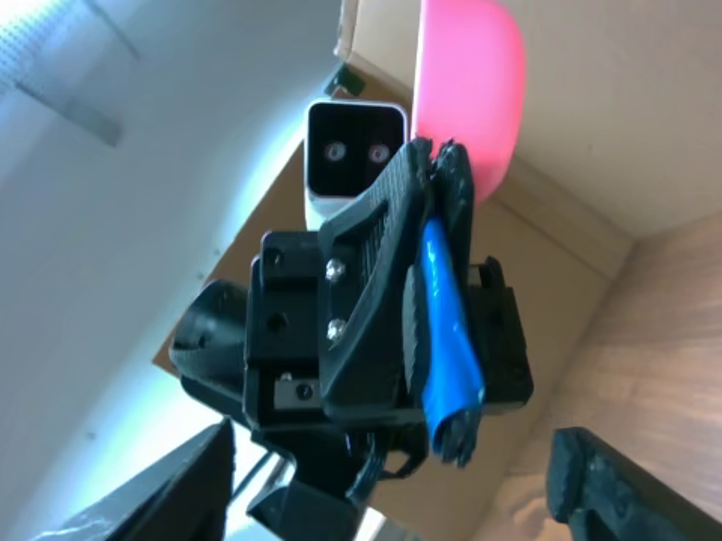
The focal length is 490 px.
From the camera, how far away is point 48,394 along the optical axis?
7.721 ft

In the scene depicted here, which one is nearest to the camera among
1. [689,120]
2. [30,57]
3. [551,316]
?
[689,120]

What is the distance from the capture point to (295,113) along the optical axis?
251.7cm

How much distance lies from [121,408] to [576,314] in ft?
6.966

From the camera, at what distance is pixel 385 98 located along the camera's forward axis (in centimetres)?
108.6

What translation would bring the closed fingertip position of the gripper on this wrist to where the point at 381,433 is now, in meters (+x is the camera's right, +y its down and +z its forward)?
(0.002, 0.037, 0.119)

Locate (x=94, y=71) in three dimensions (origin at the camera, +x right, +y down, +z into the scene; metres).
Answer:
(-1.304, -0.979, 2.484)

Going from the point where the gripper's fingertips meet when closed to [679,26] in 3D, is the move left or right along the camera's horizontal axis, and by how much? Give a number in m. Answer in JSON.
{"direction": "right", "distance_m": 0.385}

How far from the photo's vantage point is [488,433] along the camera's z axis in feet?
3.294

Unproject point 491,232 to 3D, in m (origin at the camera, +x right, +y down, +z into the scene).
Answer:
(0.287, -0.084, 1.051)

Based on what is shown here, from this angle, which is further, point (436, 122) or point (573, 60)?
point (573, 60)

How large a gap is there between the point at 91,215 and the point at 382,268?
104.99 inches

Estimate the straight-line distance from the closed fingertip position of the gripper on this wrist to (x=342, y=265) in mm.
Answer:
77

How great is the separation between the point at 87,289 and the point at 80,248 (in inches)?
7.83

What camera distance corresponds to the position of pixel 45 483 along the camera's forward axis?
2314 millimetres

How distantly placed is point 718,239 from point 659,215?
0.160 meters

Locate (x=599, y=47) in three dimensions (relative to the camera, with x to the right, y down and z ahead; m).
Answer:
(0.341, -0.319, 0.667)

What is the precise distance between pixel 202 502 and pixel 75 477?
107.11 inches

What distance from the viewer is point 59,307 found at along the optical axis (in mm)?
2394

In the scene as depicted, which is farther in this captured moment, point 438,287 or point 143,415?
point 143,415

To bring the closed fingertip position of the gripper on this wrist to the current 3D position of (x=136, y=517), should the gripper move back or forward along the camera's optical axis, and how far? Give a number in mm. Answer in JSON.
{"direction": "back", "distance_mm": 30}

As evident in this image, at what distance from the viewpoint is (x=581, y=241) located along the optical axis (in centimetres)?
104.6

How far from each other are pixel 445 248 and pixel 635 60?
71.7 centimetres

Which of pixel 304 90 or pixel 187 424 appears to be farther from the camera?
pixel 304 90

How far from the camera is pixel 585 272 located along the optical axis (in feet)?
3.413

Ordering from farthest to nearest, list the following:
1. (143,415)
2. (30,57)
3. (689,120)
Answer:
(143,415) → (30,57) → (689,120)

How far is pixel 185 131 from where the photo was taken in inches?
98.20
